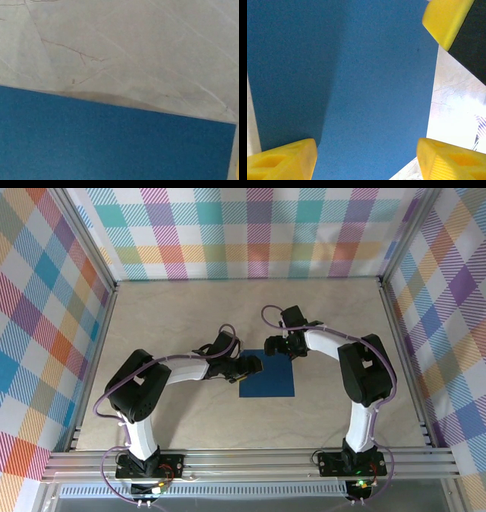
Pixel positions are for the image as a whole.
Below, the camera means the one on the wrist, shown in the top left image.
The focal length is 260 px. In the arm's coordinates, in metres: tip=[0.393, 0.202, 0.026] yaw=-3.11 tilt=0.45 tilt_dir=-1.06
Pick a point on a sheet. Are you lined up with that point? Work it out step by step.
Sheet: at (85, 164)
Going straight down, the gripper lands at: (119, 149)
Offset right in the picture ≈ -0.014 m
Offset up in the picture ≈ -0.007 m
Picture right, in the arm's axes = (cos(yaw), sin(yaw)) = (cos(-3.11), sin(-3.11)) = (-1.000, -0.032)
Picture up, in the arm's axes = (-sin(yaw), cos(yaw)) = (0.032, -1.000)
Move = offset right * picture right + offset up * picture up = -0.014 * (-1.000, -0.032) + (-0.007) * (0.032, -1.000) = (0.014, 0.007) m
Goal = tip + move = (0.393, 0.202) + (0.014, 0.007) = (0.407, 0.209) m
Length of the move = sqrt(0.014^2 + 0.007^2) = 0.016 m
Lined up (within 0.02 m)? 0.016 < 0.02, so yes
